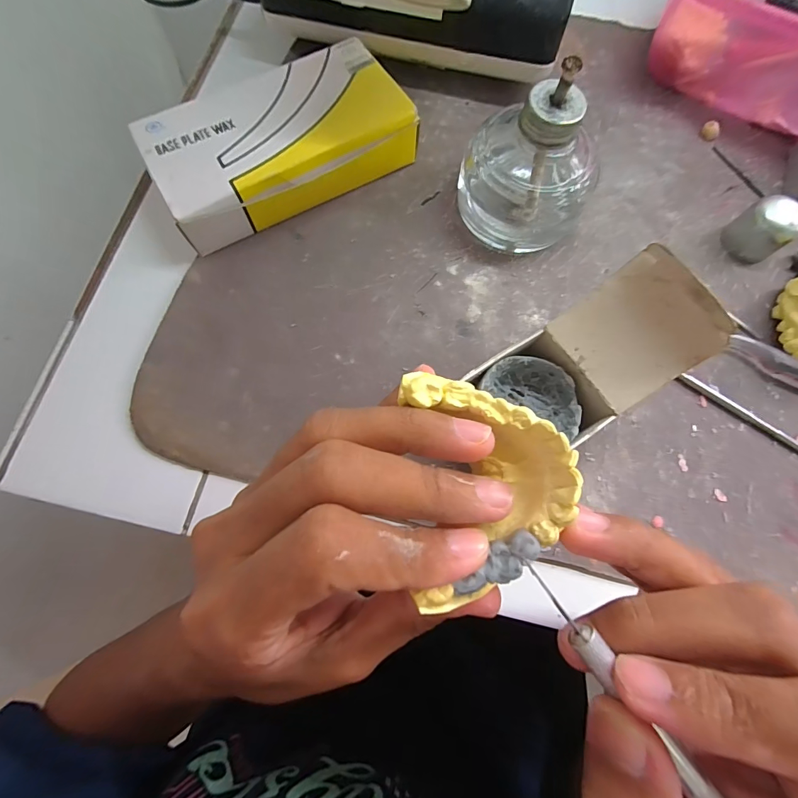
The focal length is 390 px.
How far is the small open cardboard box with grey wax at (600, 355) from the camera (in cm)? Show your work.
Edge pixels: (469, 381), (661, 245)
True size: about 11.3 cm
Size in the image = sqrt((661 - 469)^2 + (381 - 245)^2) = 235 px
Depth = focal length * true size / size in the image = 390 * 11.3 / 235 = 18.8 cm
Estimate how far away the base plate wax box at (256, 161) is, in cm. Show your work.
Edge pixels: (162, 198), (404, 91)
True size: about 16.1 cm
Size in the image = sqrt((404 - 162)^2 + (198 - 91)^2) = 265 px
Depth = focal length * true size / size in the image = 390 * 16.1 / 265 = 23.7 cm
